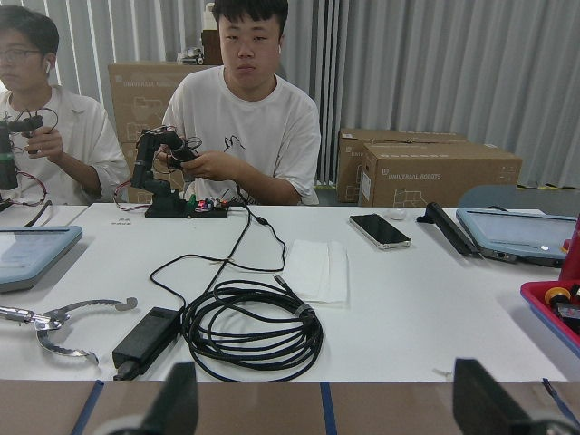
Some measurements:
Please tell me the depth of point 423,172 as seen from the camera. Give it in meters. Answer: Close to 2.582 meters.
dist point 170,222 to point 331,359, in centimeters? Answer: Roughly 56.2 centimeters in a straight line.
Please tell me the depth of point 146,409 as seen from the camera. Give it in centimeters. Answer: About 41.7 centimeters from the camera.
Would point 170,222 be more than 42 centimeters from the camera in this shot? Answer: Yes
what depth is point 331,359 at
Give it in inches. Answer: The camera is 23.5 inches from point 331,359.
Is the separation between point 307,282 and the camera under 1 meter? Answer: Yes
